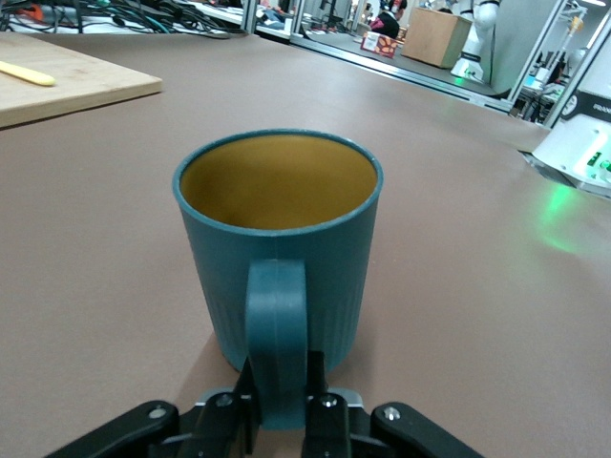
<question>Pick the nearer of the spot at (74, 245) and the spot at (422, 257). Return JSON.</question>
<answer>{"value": "spot at (74, 245)"}</answer>
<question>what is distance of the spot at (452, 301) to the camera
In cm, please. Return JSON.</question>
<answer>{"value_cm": 27.0}</answer>
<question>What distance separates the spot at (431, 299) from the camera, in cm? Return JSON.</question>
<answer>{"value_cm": 26.6}</answer>
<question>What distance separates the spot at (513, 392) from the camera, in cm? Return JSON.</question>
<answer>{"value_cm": 20.8}</answer>
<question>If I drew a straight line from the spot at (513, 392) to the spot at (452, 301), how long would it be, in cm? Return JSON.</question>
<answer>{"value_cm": 7.5}</answer>
